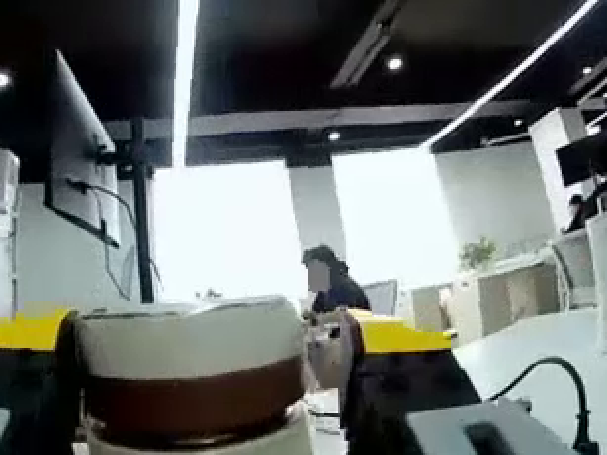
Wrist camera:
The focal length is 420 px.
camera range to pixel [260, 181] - 15.8 feet.
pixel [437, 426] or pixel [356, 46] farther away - Pixel [356, 46].
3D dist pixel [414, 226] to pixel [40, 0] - 15.4 feet.
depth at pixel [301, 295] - 15.1 feet.
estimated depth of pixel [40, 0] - 6.7 feet.
